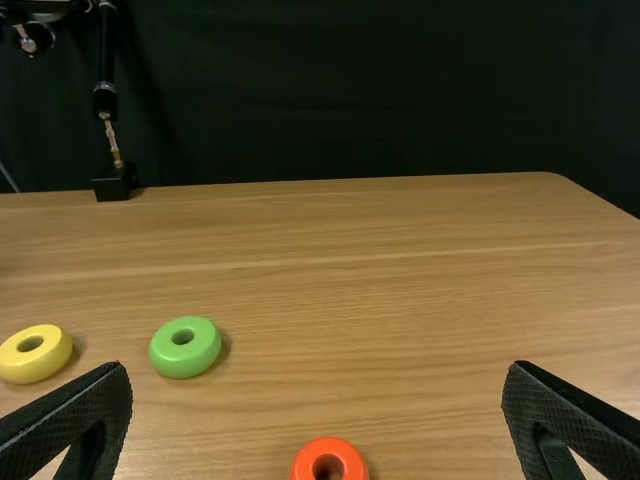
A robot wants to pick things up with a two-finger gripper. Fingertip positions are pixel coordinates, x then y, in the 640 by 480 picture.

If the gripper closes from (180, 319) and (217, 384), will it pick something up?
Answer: Yes

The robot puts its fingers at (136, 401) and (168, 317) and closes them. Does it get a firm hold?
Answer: No

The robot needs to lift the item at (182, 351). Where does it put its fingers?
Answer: [[138, 368], [233, 338]]

